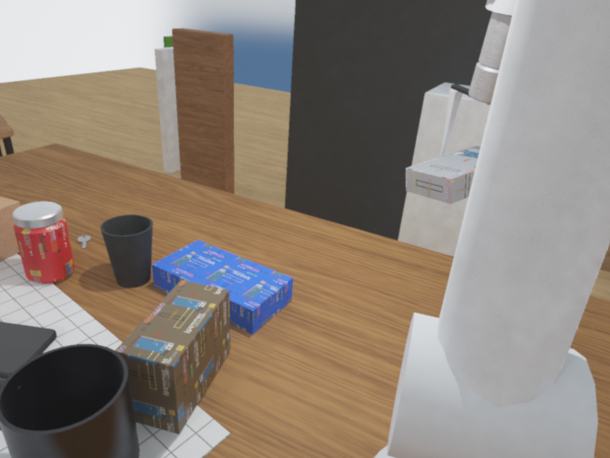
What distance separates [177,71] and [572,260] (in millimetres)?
2237

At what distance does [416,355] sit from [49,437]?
0.256 metres

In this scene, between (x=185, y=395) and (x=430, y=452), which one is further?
(x=185, y=395)

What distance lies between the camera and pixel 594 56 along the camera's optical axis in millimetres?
187

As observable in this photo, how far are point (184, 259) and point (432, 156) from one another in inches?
39.98

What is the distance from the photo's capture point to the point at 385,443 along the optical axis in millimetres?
432

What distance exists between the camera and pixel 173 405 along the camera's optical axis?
40.6 centimetres

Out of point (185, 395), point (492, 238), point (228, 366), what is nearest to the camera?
point (492, 238)

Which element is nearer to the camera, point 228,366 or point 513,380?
point 513,380

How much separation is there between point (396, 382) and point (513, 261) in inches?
12.51

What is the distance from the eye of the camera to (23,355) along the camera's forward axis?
1.600 feet

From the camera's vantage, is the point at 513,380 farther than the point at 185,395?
No

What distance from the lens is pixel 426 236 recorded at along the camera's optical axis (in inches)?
60.45

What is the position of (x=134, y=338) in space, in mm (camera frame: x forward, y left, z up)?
(410, 155, -100)

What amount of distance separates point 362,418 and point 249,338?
16.9 cm

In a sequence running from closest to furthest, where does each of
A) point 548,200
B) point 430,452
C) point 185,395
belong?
point 548,200
point 430,452
point 185,395

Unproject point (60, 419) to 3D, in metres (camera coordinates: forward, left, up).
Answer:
(0.408, 0.222, -0.172)

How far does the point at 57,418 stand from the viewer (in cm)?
40.6

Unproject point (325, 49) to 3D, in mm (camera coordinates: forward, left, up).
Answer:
(1720, -78, 686)

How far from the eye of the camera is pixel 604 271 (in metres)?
1.994

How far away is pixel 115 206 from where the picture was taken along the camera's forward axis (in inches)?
33.70

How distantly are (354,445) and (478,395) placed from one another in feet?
0.690

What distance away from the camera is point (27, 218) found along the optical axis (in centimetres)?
57.2
